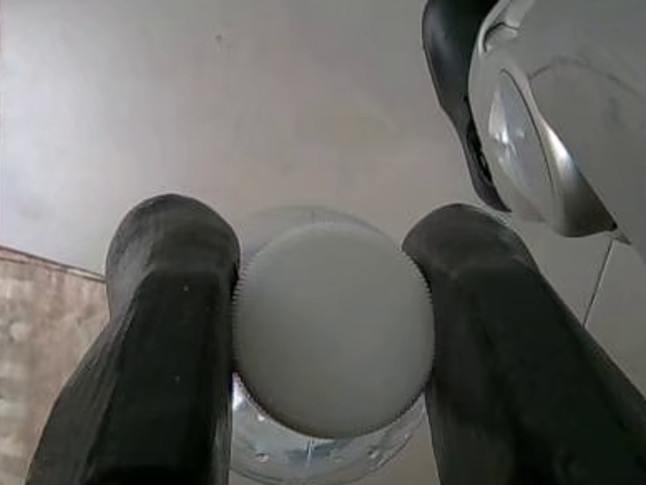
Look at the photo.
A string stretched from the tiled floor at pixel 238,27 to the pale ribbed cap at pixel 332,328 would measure 0.522 m.
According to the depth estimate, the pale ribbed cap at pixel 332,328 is 0.084 m from the camera.
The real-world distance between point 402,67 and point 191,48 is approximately 0.181 m.
